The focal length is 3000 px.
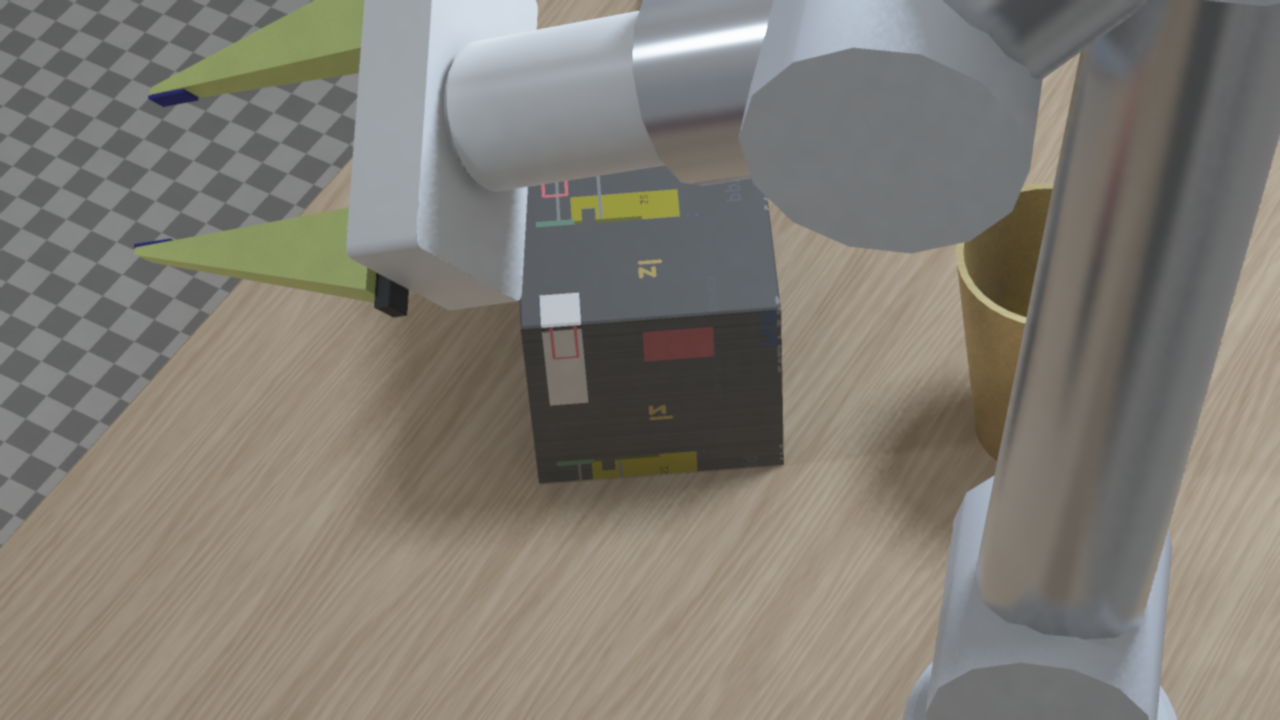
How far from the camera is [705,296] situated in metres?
1.18

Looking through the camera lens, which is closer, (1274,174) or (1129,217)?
(1129,217)

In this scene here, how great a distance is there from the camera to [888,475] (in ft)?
4.07

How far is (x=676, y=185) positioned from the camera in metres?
1.22

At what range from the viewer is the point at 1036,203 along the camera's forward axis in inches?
47.31

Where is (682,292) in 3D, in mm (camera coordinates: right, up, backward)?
(17, 27, -1179)

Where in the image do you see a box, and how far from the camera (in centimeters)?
[650,327], 117.5 centimeters

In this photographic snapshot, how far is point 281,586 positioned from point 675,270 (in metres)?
0.21

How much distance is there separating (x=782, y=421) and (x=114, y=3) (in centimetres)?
143.3

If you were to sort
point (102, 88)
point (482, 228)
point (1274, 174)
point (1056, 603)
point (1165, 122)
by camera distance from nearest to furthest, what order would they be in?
point (1165, 122) < point (482, 228) < point (1056, 603) < point (1274, 174) < point (102, 88)

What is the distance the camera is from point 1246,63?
2.644 ft

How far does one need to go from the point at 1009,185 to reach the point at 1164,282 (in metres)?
0.09

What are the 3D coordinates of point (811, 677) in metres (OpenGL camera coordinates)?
(0.067, -0.125, -1.179)

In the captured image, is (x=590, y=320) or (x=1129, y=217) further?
(x=590, y=320)

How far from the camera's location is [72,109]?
96.35 inches

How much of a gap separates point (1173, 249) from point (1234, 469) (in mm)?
391

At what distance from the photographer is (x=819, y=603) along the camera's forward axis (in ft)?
3.94

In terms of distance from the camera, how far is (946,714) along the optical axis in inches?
41.03
